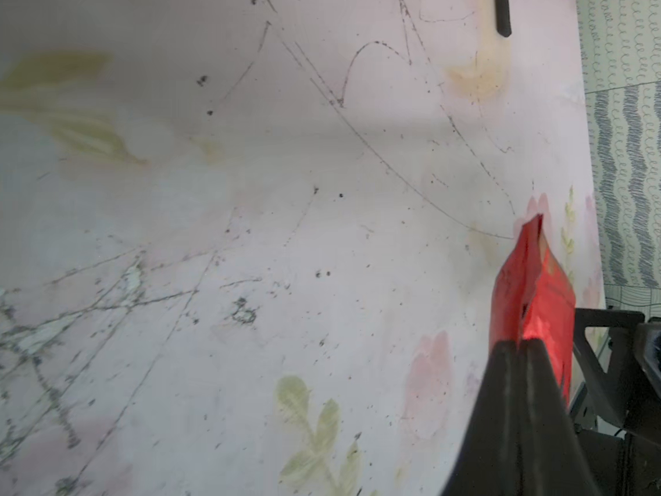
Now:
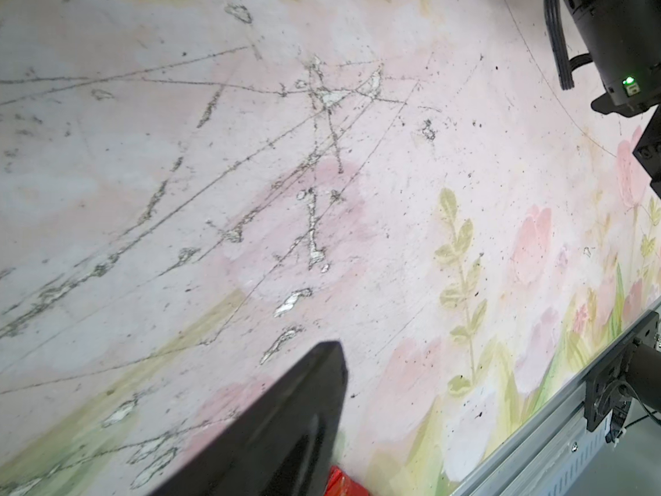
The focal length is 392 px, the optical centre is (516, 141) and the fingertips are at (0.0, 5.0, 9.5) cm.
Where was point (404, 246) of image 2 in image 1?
[224, 492]
